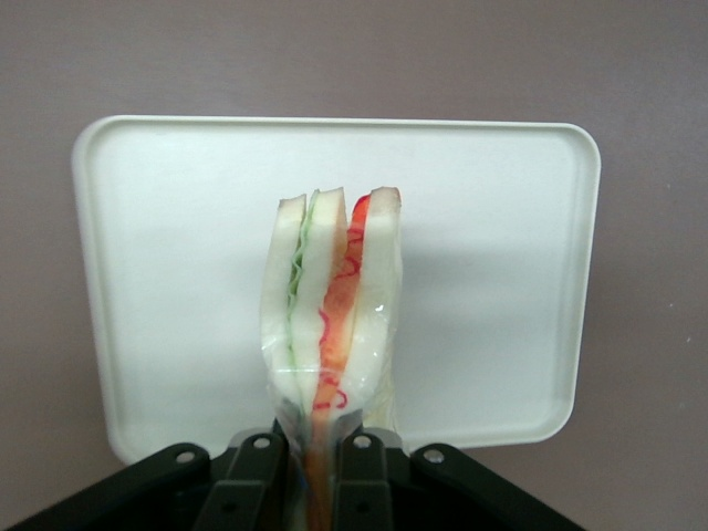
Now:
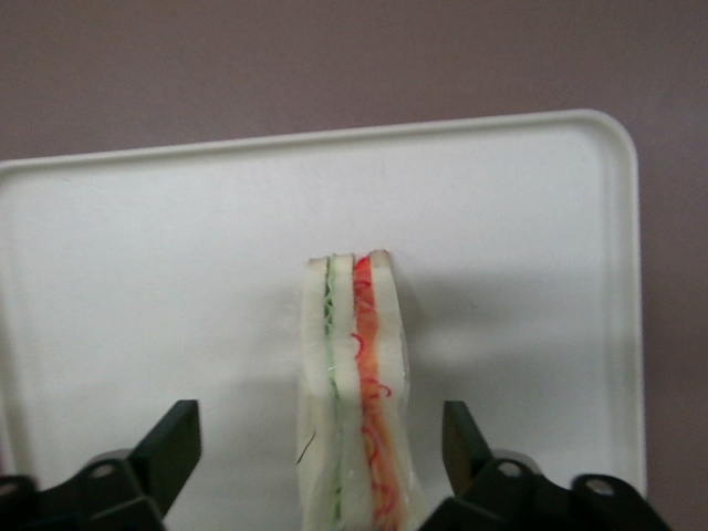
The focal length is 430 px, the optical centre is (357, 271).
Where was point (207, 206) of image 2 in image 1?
[272, 167]
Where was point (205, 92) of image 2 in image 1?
[279, 75]
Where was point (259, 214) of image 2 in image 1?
[313, 177]
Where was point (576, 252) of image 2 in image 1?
[548, 231]
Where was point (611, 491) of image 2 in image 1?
on the gripper
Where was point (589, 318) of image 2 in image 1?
[550, 281]
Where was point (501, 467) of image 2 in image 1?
on the gripper
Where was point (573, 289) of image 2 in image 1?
[542, 258]
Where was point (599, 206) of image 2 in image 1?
[568, 197]
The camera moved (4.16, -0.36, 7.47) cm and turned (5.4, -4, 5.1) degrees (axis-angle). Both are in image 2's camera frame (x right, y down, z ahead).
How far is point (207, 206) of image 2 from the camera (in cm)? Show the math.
Same point in image 1: (272, 167)
Lens distortion: small
Corrected for the turn = (272, 167) rotated by (-5.4, 4, -5.1) degrees = (297, 216)
Disparity in x = 297 - 207 = 90 px
Pixels from centre = 297 - 357 = -60 px
Depth = (focal length × move right - pixels from centre × move ahead) / disparity = (430 × 4.16 - (-60) × 7.47) / 90 = (1788.8 - (-448.2)) / 90 = 2237 / 90 = 24.9 cm
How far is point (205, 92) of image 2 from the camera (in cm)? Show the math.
Same point in image 1: (279, 75)
Lens distortion: small
Corrected for the turn = (279, 75) rotated by (-5.4, 4, -5.1) degrees = (297, 130)
Disparity in x = 297 - 205 = 92 px
Pixels from centre = 297 - 357 = -60 px
Depth = (focal length × move right - pixels from centre × move ahead) / disparity = (430 × 4.16 - (-60) × 7.47) / 92 = (1788.8 - (-448.2)) / 92 = 2237 / 92 = 24.3 cm
